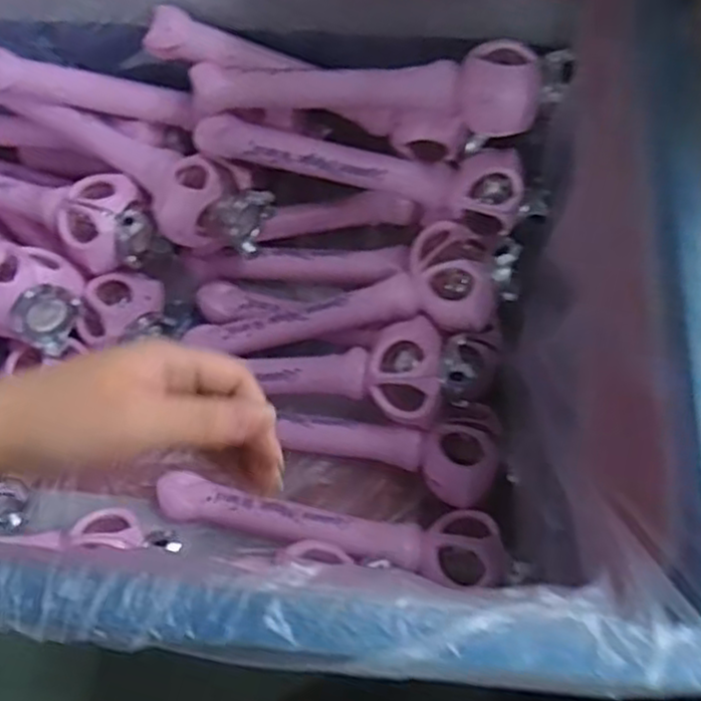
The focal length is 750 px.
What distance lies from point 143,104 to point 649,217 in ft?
1.852

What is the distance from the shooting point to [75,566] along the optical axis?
354 mm

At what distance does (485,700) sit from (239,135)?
0.744m

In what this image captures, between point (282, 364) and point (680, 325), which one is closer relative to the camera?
point (680, 325)

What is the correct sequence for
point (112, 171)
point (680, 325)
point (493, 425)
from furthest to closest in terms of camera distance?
point (112, 171) > point (493, 425) > point (680, 325)

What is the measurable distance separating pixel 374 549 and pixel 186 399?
411 mm

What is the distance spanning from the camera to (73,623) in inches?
13.39

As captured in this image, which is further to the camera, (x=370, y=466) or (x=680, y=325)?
(x=370, y=466)

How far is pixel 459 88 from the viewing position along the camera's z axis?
70.9 cm

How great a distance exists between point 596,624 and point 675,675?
3.9cm

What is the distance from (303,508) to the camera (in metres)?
0.723

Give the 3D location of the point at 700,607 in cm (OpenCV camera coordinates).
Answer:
(16.0, 11.7, 34.1)

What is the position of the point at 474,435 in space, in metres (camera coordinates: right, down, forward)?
(0.118, 0.081, 0.710)

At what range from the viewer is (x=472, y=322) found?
2.391 ft

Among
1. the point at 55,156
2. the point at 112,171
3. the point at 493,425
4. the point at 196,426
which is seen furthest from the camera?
the point at 55,156

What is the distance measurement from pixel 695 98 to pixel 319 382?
418mm

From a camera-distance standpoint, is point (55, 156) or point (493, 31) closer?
point (493, 31)

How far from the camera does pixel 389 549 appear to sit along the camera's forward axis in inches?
27.05

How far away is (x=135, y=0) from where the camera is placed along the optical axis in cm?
75.7

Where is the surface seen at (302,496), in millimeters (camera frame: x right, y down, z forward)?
(-50, 152, 776)

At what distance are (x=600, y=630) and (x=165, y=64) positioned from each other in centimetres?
70.0

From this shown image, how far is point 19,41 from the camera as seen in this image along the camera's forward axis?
0.805 metres

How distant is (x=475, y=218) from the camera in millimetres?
765
